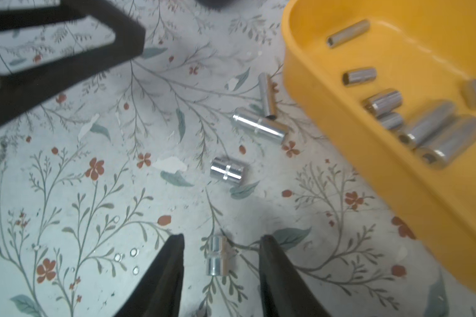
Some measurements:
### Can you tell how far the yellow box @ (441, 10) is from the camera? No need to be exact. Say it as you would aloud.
one hundred eighty-nine millimetres

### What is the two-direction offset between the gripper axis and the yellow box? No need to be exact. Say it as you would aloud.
right by two hundred millimetres, up by ninety-three millimetres

